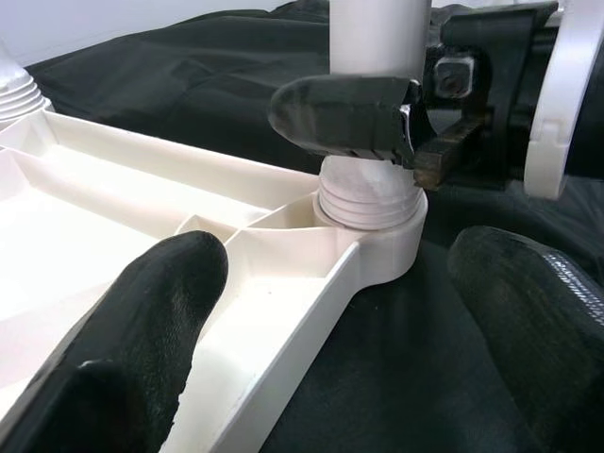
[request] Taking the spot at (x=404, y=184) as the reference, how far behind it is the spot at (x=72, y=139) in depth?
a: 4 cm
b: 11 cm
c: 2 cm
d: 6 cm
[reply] b
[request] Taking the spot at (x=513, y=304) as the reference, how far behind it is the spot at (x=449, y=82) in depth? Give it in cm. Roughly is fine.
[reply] 4 cm
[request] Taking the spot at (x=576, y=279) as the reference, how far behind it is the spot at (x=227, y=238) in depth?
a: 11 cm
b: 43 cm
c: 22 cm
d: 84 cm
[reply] a
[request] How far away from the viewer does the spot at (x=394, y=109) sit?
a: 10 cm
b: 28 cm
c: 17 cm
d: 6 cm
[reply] a
